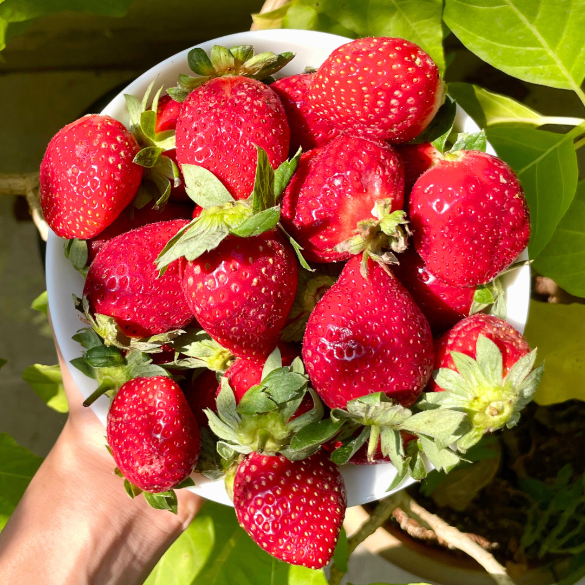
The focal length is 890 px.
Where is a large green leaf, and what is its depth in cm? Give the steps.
Pixel: (540, 174)
Edges: (530, 129), (550, 239)
Apparent size = sqrt((550 - 530)**2 + (239 - 129)**2) = 112 px
True size ~ 4.0 cm
Distance from the camera = focal length * true size / apparent size = 890 * 4.0 / 112 = 31.8 cm
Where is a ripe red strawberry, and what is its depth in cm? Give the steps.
Pixel: (366, 340)
Edges: (356, 257), (374, 391)
Apparent size = sqrt((374 - 356)**2 + (391 - 257)**2) = 135 px
True size ~ 4.0 cm
Distance from the camera = focal length * true size / apparent size = 890 * 4.0 / 135 = 26.4 cm
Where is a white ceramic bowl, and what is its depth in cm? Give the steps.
Pixel: (74, 282)
Edges: (200, 46), (348, 503)
Apparent size = sqrt((348 - 200)**2 + (503 - 46)**2) = 480 px
True size ~ 15.5 cm
Distance from the camera = focal length * true size / apparent size = 890 * 15.5 / 480 = 28.7 cm
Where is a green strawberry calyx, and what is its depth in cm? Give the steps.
Pixel: (228, 210)
Edges: (156, 259), (300, 156)
Apparent size = sqrt((300 - 156)**2 + (259 - 156)**2) = 177 px
True size ~ 5.0 cm
Distance from the camera = focal length * true size / apparent size = 890 * 5.0 / 177 = 25.1 cm
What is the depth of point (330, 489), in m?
0.276
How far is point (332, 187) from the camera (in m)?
0.258
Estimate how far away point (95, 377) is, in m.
0.286
